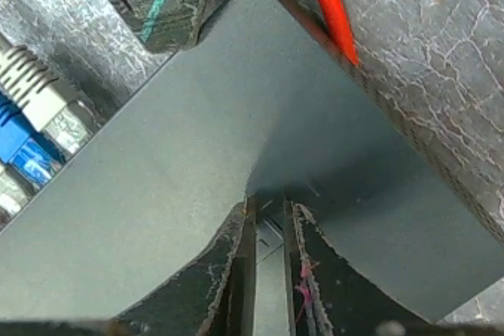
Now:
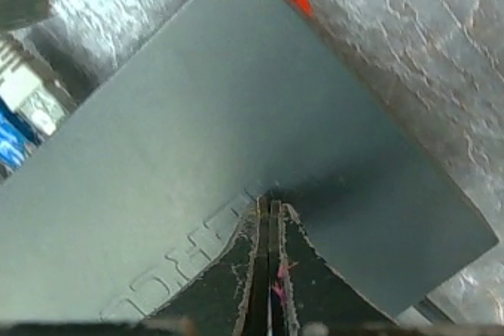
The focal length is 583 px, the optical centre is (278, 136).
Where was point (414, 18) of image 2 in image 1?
[454, 78]
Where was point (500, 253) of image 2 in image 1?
out of view
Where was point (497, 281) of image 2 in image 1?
out of view
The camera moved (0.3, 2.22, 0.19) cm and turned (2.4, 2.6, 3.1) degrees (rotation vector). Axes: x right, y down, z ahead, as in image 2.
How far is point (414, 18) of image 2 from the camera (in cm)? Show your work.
Match in image 1: (454, 78)
Lens distortion: small
Corrected for the turn = (454, 78) rotated by (-2.4, -2.6, -3.1) degrees = (422, 95)
Shift in y = 95 - 18 = 77 px
Pixels from centre = 95 - 136 = -41 px
Depth = (focal length · move down - pixels from centre · move ahead) / shift = (583 · 2.22 - (-41) · 0.19) / 77 = (1294.26 - (-7.79)) / 77 = 1302.05 / 77 = 16.9 cm
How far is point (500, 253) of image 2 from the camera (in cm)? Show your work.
Match in image 1: out of view, so can't triangulate
Depth by eye ≈ 19.0 cm
